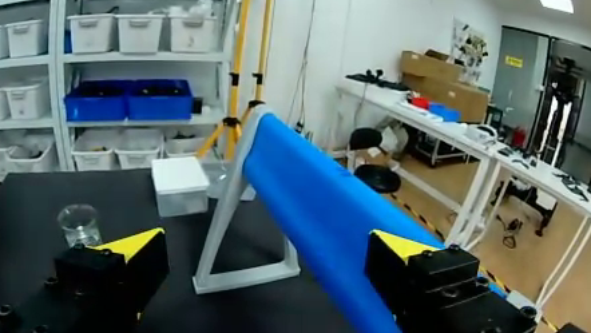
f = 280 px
The white box: how wide?
Options: 5.9 cm | 10.3 cm | 3.3 cm
Answer: 10.3 cm
Which is the far one, the blue bar or the white box?
Options: the white box | the blue bar
Answer: the white box
What is the direct line distance between the white box located at (181, 181) and the blue bar located at (330, 203)?
Options: 64.1 cm | 41.1 cm
Answer: 41.1 cm
